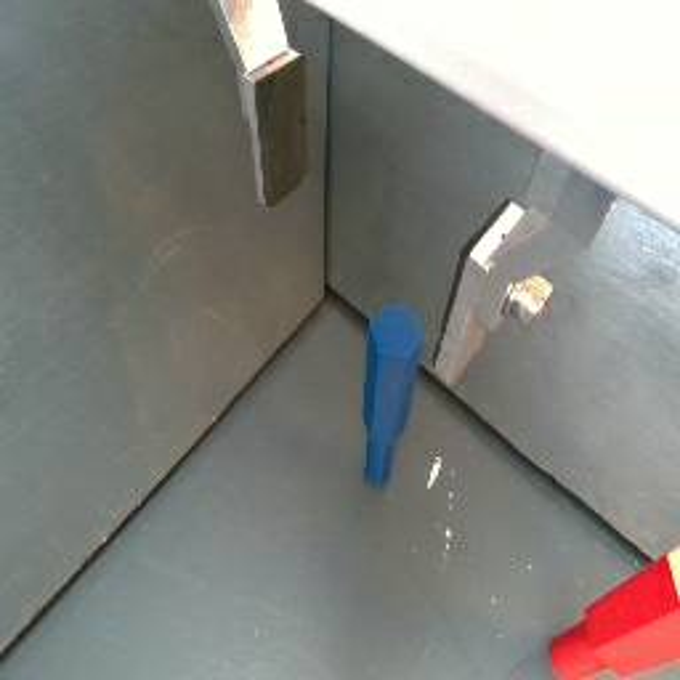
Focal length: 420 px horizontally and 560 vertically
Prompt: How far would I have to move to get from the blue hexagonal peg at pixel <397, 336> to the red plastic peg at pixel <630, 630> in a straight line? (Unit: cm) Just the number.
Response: 11.1

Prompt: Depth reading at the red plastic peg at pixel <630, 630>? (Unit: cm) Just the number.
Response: 14.1

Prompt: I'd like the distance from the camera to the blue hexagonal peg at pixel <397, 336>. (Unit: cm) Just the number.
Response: 16.9

